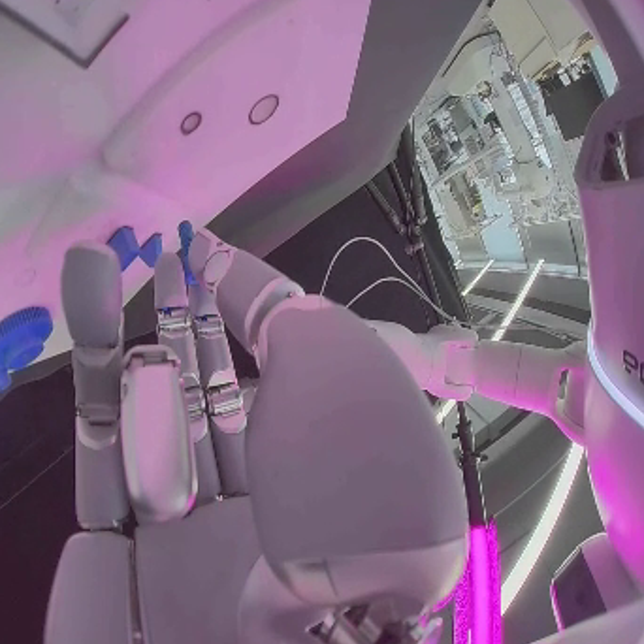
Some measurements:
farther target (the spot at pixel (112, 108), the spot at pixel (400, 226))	spot at pixel (400, 226)
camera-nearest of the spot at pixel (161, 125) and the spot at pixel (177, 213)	spot at pixel (161, 125)
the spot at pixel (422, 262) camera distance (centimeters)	68.8
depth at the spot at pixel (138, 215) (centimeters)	13.2
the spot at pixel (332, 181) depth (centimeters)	41.8
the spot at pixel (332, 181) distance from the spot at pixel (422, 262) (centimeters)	38.0
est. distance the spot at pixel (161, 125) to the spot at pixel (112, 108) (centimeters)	2.8
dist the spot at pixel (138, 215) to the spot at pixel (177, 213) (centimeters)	4.2
